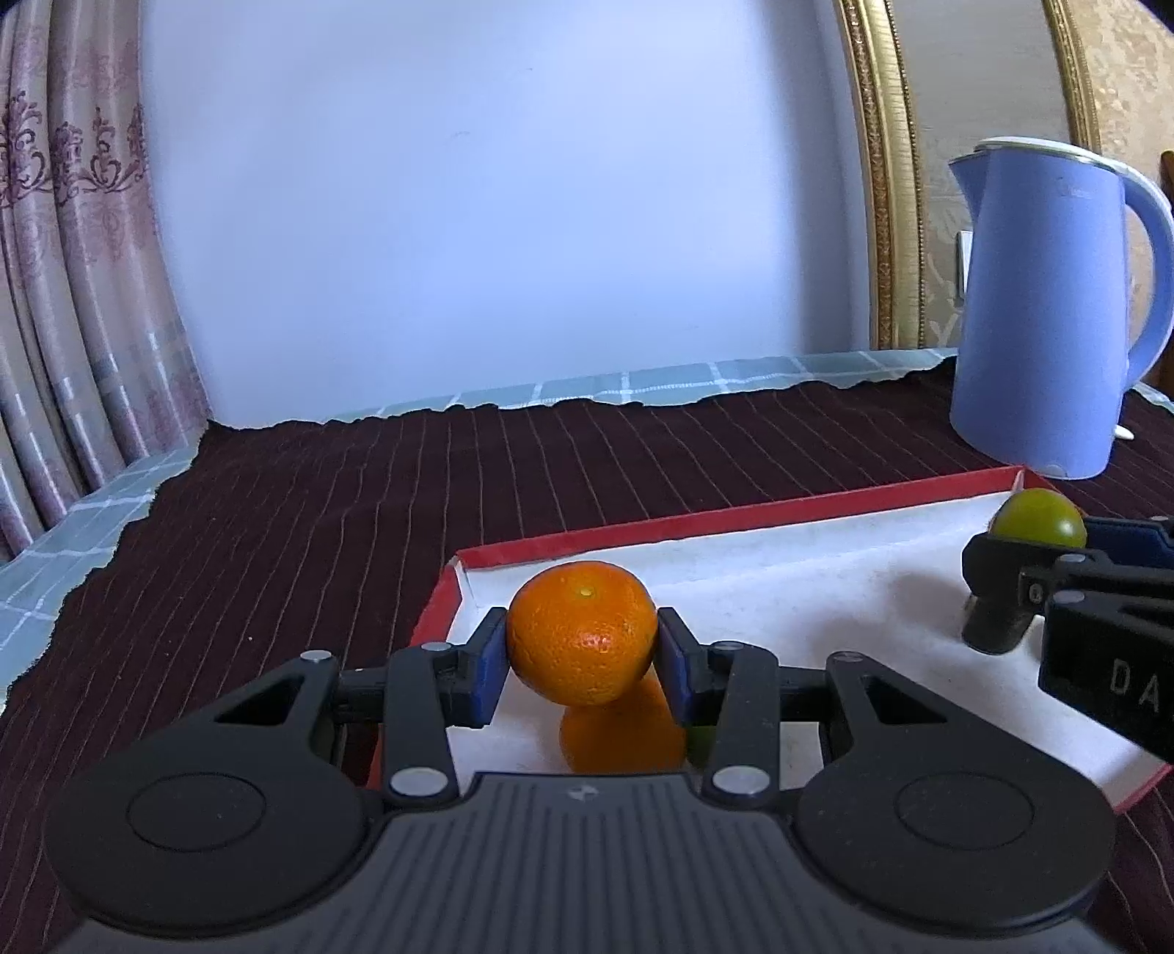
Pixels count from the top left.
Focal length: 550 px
In image pixel coordinates, with x growing rightward, does the orange near (580,624) have a larger x value than the green lime near (1037,514)? Answer: no
With x set to the green lime near (1037,514)'s center column, would img[:, :x] contain the orange near (580,624)'s center? Answer: yes
